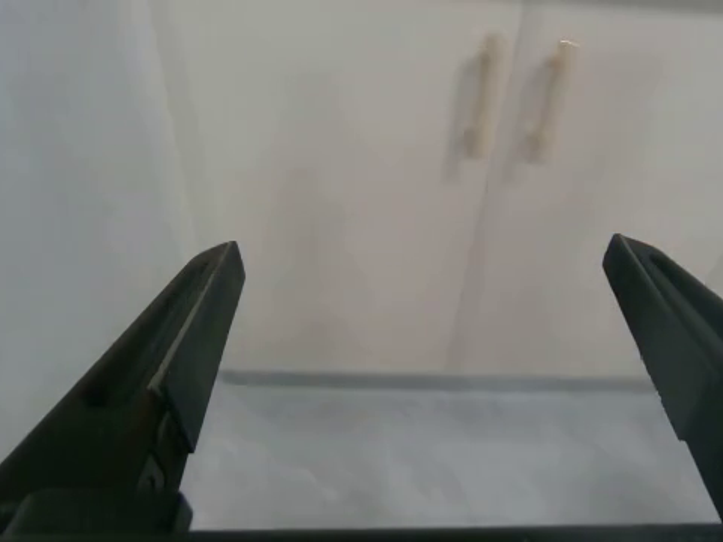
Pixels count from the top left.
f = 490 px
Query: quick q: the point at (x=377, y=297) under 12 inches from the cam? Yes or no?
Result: no
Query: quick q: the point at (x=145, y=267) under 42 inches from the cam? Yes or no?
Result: yes
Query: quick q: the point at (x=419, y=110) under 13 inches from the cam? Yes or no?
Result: no
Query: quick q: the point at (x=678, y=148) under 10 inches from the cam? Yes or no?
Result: no
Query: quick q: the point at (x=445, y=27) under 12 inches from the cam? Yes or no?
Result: no
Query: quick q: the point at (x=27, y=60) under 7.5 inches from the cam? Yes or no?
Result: no
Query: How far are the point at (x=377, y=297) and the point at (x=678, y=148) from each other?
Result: around 18.1 inches
